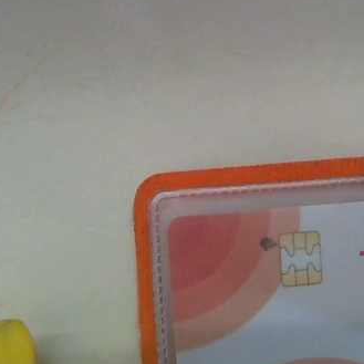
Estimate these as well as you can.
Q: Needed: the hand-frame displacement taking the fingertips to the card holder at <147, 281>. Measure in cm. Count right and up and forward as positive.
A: (-2.4, +0.6, +1.3)
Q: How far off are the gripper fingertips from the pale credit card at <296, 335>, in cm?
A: 1.4
